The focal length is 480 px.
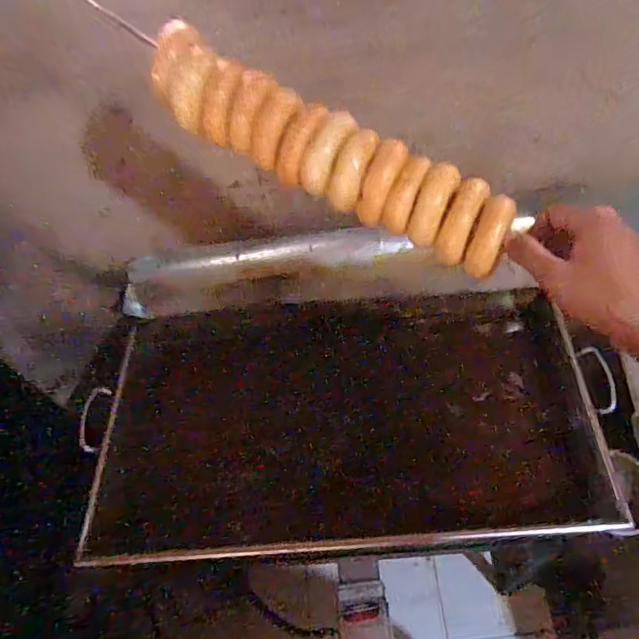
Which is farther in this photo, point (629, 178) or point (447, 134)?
point (447, 134)

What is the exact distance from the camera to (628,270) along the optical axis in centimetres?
74.2

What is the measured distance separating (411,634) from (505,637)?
276 mm

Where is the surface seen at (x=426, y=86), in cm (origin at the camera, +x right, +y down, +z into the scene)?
(18.6, -39.1, 84.8)

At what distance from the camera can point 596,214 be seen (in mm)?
752

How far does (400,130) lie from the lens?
2.991 ft

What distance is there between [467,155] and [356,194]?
1.751ft

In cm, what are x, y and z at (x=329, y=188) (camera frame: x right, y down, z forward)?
(1.1, -11.3, 43.5)

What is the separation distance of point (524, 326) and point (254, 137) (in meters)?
0.572

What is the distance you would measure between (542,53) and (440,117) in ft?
0.629

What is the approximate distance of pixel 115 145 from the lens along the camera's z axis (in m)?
0.855

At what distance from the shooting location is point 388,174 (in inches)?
16.32

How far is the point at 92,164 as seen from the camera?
33.30 inches

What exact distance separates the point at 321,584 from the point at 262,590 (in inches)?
4.22

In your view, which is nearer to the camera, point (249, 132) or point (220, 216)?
point (249, 132)

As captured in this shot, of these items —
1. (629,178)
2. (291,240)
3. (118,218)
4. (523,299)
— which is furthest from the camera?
(291,240)

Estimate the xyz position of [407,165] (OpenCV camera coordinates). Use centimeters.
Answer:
(7.7, -12.8, 41.7)

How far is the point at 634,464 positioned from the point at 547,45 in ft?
2.353

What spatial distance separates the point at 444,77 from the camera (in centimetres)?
82.3

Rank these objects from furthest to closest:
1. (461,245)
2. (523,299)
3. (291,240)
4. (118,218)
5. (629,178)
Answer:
(291,240) → (118,218) → (523,299) → (629,178) → (461,245)

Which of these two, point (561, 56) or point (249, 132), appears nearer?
point (249, 132)

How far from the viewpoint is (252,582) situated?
31.75 inches

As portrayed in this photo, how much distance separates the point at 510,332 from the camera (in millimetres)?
814
